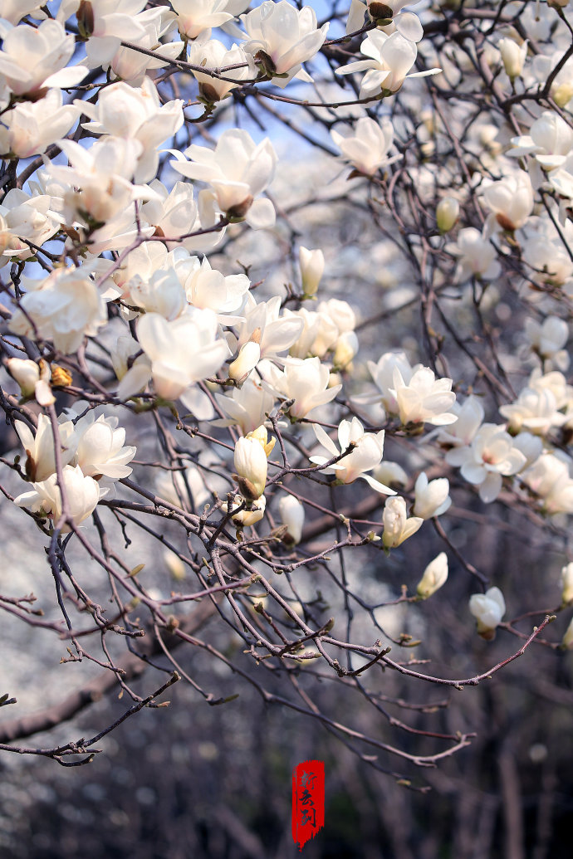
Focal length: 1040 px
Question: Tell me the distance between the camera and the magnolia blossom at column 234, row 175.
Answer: Somewhere near 39.6 in.

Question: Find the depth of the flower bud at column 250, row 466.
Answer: 41.3 in.

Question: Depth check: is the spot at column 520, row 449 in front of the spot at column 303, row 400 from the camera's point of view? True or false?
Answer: false

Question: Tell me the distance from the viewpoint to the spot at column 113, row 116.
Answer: The spot at column 113, row 116 sits about 37.3 in away.

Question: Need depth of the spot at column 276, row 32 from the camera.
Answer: It's 43.7 in away.

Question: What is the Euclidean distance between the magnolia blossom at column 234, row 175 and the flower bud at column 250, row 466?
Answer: Best guess: 11.3 in.

